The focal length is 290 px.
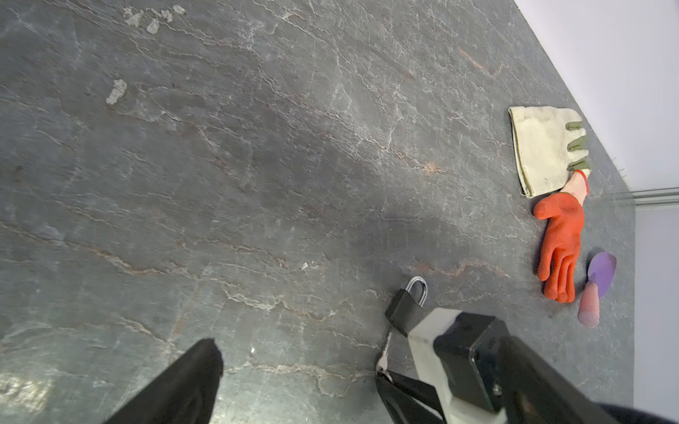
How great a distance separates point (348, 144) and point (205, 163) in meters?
0.120

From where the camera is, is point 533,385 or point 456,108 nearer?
point 533,385

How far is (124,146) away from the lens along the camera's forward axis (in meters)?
0.177

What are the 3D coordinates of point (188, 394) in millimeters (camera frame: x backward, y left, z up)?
(-85, 41, -47)

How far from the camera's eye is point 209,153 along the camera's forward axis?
0.658 feet

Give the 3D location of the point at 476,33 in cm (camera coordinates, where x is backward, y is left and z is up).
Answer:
(-38.2, -19.3, 23.5)

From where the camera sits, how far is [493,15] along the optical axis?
1.346 ft

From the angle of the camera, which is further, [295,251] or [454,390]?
[295,251]

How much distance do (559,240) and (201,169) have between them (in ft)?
1.587

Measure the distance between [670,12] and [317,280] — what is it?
66.4 centimetres

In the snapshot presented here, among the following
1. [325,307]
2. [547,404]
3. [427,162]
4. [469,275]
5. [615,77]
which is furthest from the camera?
[615,77]

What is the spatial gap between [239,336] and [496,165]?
36.1cm

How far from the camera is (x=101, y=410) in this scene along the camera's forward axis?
0.550ft

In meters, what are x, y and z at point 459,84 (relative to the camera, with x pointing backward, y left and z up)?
(-0.352, -0.154, 0.153)

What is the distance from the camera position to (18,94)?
6.12 inches

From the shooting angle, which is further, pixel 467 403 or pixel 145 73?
pixel 145 73

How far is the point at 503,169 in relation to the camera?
1.274 ft

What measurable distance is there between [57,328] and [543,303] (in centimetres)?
51.8

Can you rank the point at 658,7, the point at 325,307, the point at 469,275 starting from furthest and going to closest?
the point at 658,7 > the point at 469,275 > the point at 325,307

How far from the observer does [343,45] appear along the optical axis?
0.867 feet

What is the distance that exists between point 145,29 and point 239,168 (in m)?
0.099

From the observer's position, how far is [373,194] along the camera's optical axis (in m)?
0.270

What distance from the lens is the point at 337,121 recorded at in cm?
25.5
